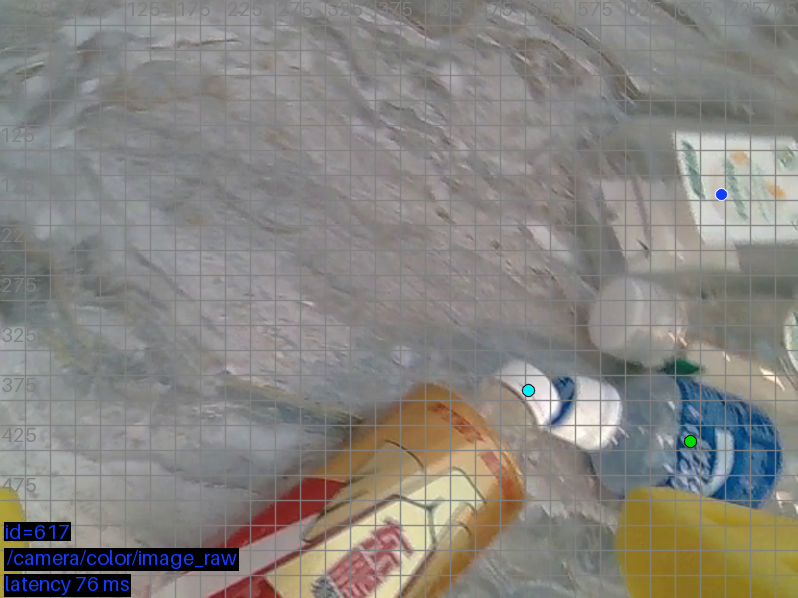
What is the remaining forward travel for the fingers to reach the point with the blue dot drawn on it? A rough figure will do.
around 24 centimetres
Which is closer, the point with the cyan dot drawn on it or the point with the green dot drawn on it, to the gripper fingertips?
the point with the cyan dot drawn on it
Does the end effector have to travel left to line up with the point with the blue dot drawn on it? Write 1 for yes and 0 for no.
0
